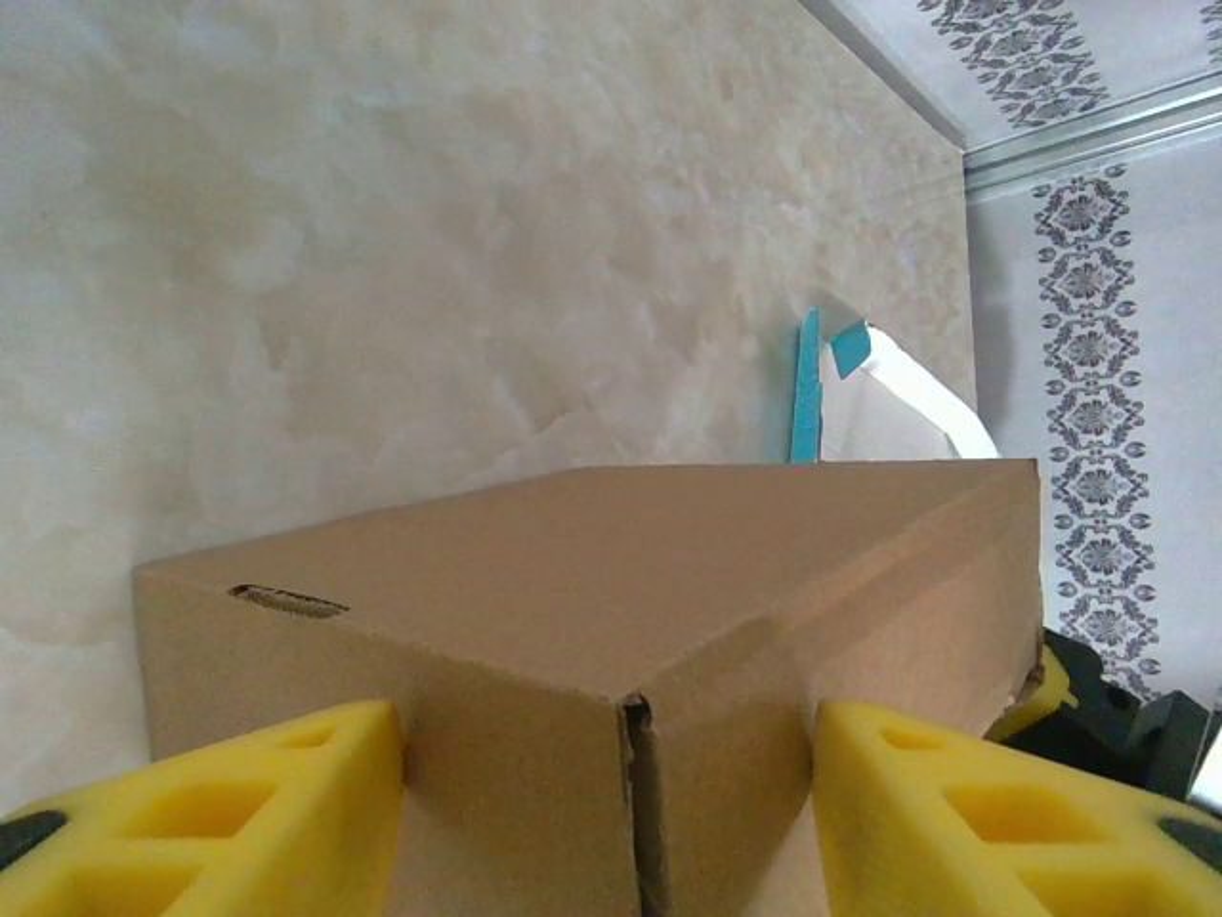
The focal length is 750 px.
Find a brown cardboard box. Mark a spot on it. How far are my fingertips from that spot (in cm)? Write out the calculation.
Where the fingertips would meet: pixel (604, 739), depth ≈ 9.4 cm
Brown cardboard box: pixel (608, 648), depth ≈ 8.5 cm
Forward = object depth - fingertip depth = 8.5 - 9.4 = -0.9 cm
Right of the fingertips ≈ 0.0 cm
Down from the fingertips ≈ -1.4 cm
Straight-line distance = sqrt(forward^2 + right^2 + down^2) = sqrt((-0.9)^2 + 0.0^2 + (-1.4)^2) = 1.7 cm
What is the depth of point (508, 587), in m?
0.117
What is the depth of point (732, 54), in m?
0.378
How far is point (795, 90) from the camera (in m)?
0.427
